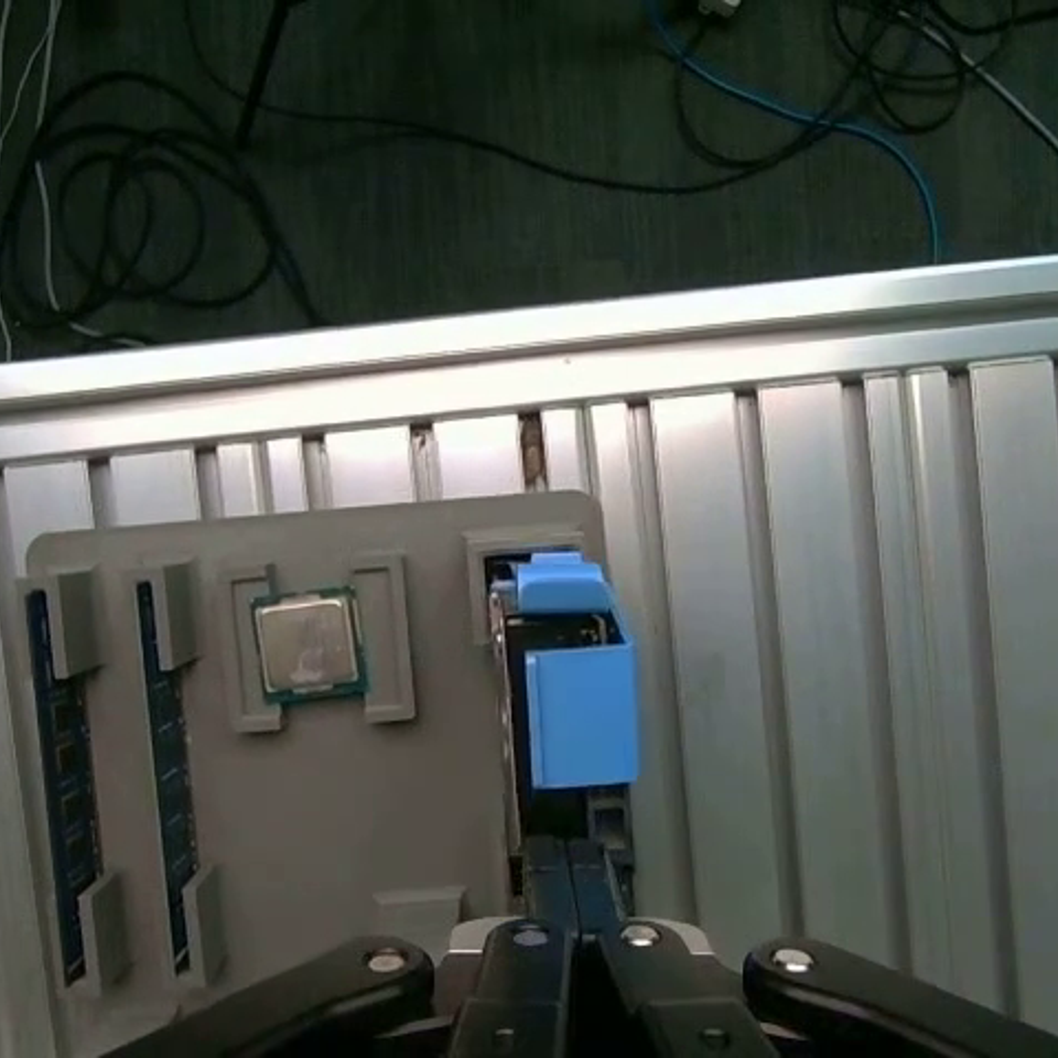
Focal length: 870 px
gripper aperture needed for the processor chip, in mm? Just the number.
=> 34
